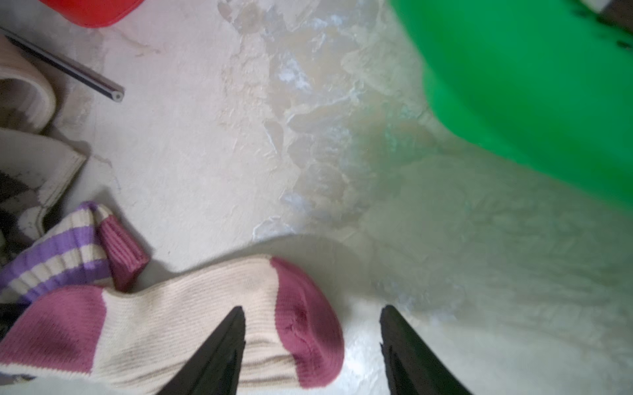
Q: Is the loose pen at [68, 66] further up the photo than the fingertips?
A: yes
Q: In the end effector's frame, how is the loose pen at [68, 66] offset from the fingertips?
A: left by 17.8 cm, up by 9.4 cm, forward by 11.8 cm
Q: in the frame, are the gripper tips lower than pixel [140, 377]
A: no
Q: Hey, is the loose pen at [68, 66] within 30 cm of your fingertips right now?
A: yes
